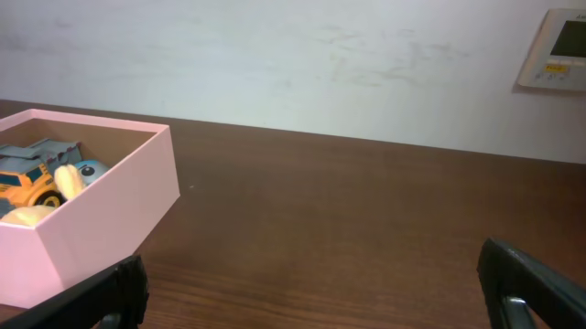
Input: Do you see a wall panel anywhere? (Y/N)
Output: Y
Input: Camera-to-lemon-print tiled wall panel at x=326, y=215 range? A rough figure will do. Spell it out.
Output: not in the image
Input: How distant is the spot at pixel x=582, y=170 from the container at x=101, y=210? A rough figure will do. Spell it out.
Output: seventy-eight centimetres
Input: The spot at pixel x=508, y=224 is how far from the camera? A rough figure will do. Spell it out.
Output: forty centimetres
